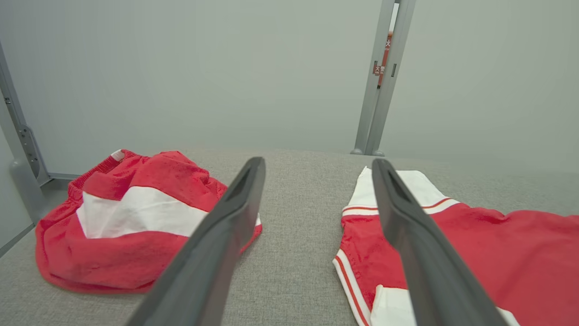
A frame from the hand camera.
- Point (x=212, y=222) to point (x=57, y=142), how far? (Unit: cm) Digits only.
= 100.1
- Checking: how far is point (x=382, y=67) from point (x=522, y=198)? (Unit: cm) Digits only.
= 45.3
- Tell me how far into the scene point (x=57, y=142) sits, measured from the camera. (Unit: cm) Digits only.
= 82.0
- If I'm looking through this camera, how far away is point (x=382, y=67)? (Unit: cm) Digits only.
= 68.8
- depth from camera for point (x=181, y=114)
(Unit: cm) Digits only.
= 76.8
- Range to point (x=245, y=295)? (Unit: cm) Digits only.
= 23.5
